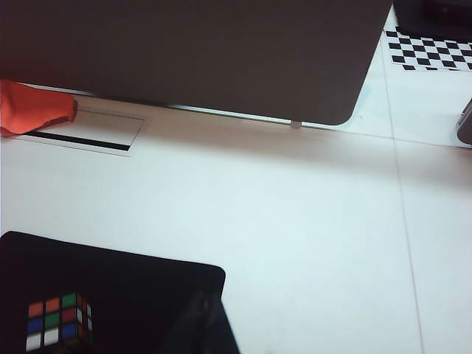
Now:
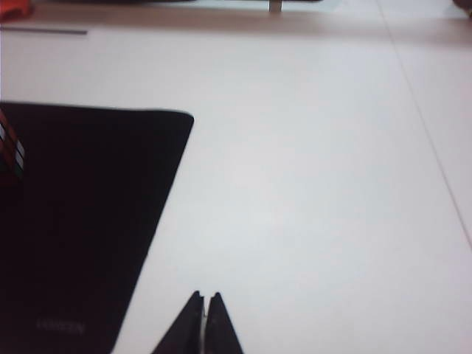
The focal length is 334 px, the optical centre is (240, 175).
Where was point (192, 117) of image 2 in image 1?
[224, 272]
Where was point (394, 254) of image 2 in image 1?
out of view
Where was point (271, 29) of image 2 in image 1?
[290, 152]
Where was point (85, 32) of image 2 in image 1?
[129, 146]
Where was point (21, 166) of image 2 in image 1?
[91, 330]
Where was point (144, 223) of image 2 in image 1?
out of view
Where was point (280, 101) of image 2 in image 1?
[296, 255]
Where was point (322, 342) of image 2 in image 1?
out of view
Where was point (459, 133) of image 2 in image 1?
[440, 308]
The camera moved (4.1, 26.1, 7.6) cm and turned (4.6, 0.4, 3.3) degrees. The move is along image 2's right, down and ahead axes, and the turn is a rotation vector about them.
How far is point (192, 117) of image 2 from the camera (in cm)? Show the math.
In image 1: (224, 272)
Lens distortion: small
Without the rotation = (224, 272) rotated by (-4.6, -0.4, -3.3) degrees = (228, 303)
Disparity in y = 303 - 117 = 186 px
Pixels from centre = 303 - 175 = 128 px
Depth = (focal length × move down - pixels from centre × move ahead) / disparity = (334 × 26.1 - 128 × 7.6) / 186 = (8717.4 - 972.8) / 186 = 7744.6 / 186 = 41.6 cm
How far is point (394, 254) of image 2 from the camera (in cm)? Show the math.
In image 1: out of view, so can't triangulate
Depth by eye ≈ 28.3 cm
